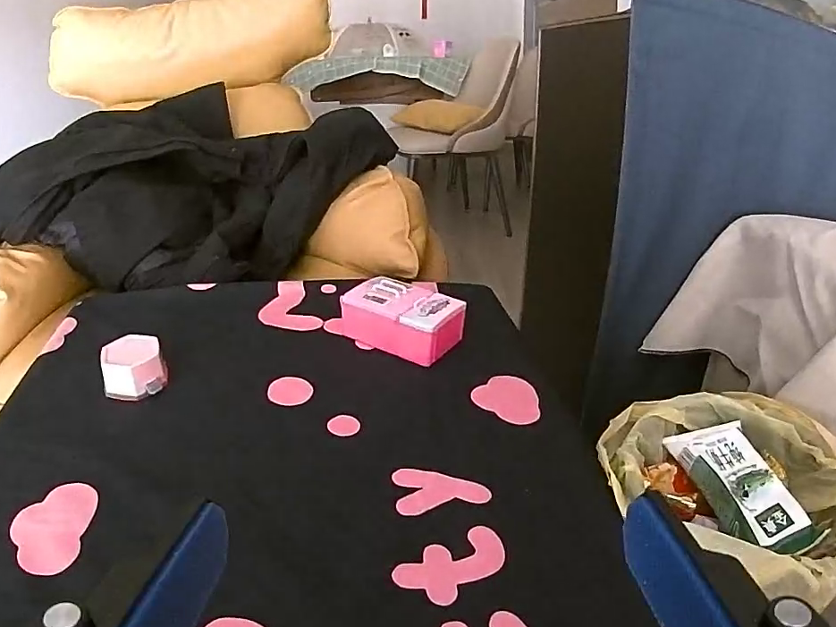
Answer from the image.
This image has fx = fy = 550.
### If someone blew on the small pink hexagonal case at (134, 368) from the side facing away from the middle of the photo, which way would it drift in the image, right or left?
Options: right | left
right

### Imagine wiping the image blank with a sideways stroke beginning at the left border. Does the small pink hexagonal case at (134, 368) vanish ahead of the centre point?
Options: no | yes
yes

